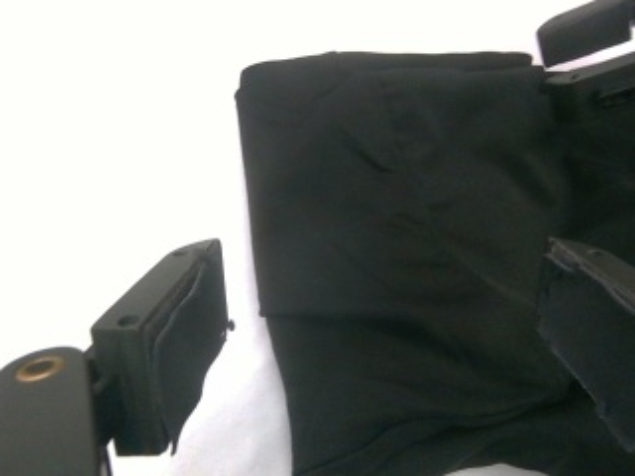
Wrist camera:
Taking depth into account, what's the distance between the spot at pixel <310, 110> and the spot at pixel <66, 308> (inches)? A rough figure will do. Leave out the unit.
5

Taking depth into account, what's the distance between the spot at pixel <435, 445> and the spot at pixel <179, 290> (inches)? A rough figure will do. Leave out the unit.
5

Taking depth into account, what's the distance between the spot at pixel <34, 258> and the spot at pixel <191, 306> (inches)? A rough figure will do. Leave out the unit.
5

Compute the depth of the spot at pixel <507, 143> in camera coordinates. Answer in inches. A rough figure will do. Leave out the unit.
9

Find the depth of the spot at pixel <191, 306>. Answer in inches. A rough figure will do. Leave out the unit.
3

